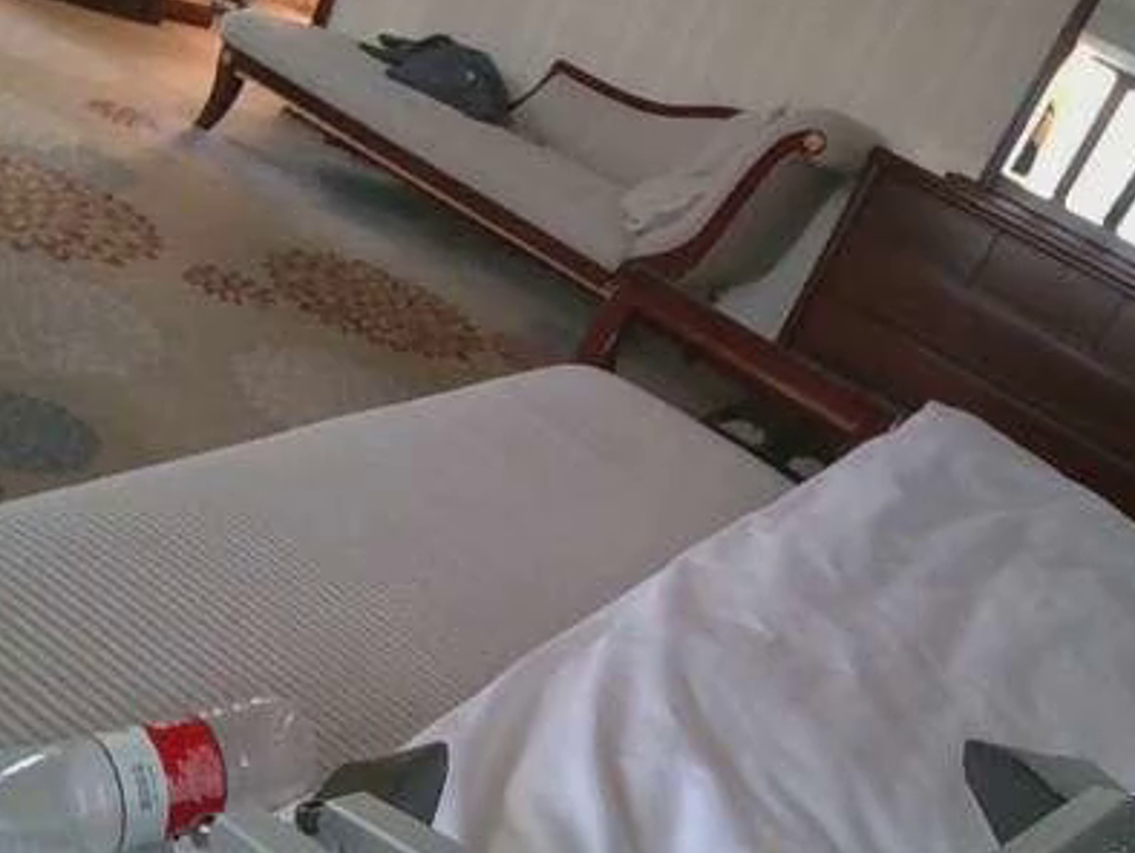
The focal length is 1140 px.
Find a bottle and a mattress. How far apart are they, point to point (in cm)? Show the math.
Bottle: at (119, 791), depth ≈ 57.8 cm
Mattress: at (364, 563), depth ≈ 96.9 cm
Difference in the image plane ≈ 10.1 cm
Depth difference = 96.9 - 57.8 = 39.1 cm
Straight-line distance = sqrt(difference in the image plane^2 + depth difference^2) = sqrt(10.1^2 + 39.1^2) = 40.4 cm
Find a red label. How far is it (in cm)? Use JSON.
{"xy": [191, 756], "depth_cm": 60.6}
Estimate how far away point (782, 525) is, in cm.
104.9
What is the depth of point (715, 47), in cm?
362.2
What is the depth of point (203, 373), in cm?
214.1
